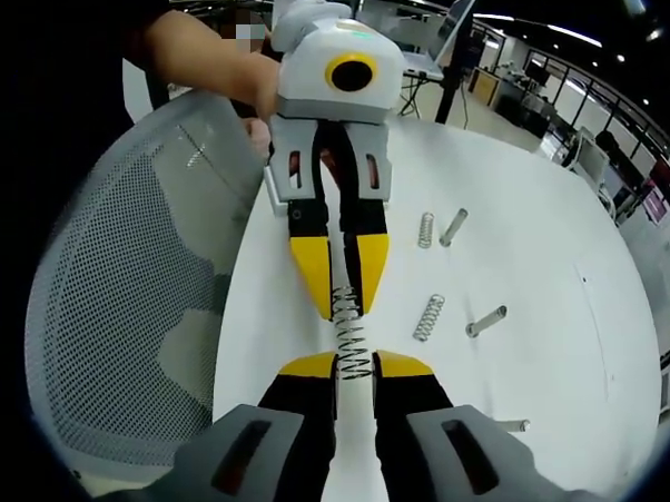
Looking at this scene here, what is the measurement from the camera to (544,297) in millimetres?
236

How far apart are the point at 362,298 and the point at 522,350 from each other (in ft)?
0.767

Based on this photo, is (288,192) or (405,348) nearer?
(288,192)

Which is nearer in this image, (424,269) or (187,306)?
(187,306)

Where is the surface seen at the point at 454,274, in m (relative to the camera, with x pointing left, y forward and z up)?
(-0.143, 0.257, -0.028)

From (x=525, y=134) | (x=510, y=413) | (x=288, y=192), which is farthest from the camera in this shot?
(x=525, y=134)

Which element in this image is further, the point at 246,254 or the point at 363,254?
the point at 246,254

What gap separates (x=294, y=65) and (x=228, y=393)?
25.1 cm

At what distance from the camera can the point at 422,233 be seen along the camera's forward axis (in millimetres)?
283

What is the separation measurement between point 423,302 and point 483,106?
17.503ft

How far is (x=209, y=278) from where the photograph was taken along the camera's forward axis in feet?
0.792

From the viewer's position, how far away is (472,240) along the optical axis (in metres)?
0.289

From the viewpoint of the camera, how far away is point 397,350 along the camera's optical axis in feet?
0.671

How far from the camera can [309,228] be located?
0.430 ft

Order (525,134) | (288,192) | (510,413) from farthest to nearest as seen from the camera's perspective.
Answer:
(525,134) → (510,413) → (288,192)

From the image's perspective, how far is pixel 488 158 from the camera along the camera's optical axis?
1.467 feet

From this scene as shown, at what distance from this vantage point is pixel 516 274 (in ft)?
0.851

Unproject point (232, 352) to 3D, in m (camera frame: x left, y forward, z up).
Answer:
(0.098, 0.193, -0.095)

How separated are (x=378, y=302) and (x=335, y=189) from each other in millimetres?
174

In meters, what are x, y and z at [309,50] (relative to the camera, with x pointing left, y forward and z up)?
(0.015, 0.088, 0.103)

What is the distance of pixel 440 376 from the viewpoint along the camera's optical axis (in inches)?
7.38

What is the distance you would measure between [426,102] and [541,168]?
9.824ft

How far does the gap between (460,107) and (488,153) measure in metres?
3.782
